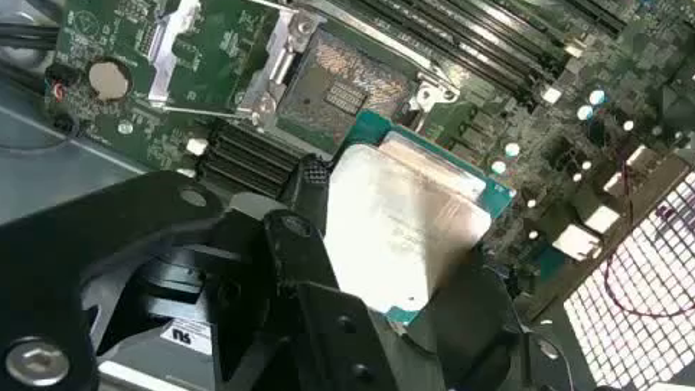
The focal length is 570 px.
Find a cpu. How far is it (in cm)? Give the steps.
Location: (407, 230)
Edge pixels: (329, 182), (457, 257)
Span in the image = √((457 - 329)² + (257 - 182)²) = 148 px
Actual span ≈ 3.9 cm
Depth = focal length · actual span / span in the image = 570 · 3.9 / 148 = 15.0 cm
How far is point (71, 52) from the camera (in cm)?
29.3
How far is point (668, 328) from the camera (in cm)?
25.6
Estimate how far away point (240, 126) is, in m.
0.313
